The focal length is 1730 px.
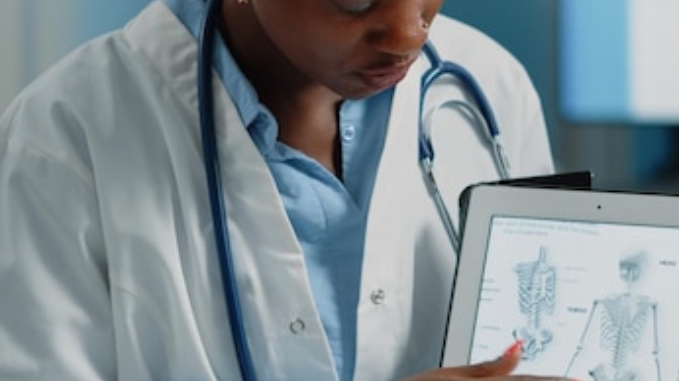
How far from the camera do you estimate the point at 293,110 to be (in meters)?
1.53

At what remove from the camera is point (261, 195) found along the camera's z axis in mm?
1456

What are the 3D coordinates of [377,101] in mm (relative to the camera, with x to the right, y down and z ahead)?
(35, -81, 1582)

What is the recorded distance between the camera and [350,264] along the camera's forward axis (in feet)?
4.92

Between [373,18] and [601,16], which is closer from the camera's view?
[373,18]

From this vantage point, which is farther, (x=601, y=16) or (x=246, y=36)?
(x=601, y=16)

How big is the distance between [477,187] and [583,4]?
236 centimetres

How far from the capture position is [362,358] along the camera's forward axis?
4.85 feet

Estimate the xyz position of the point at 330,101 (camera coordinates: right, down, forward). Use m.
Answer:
(-0.01, -0.08, 1.56)

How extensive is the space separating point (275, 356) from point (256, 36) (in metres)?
0.28

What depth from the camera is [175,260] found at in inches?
56.3

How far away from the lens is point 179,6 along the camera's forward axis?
154 centimetres

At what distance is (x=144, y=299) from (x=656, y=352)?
0.42 meters

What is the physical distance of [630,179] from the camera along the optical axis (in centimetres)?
414

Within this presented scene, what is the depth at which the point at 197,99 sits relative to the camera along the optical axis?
1474mm

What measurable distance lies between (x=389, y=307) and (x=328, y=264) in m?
0.06

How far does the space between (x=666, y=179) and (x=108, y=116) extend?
2.67m

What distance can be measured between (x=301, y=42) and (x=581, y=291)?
1.01ft

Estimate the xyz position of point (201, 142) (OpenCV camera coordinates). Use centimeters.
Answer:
(-12, -4, 147)

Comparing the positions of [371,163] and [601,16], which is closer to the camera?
[371,163]

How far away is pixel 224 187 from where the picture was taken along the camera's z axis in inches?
57.4
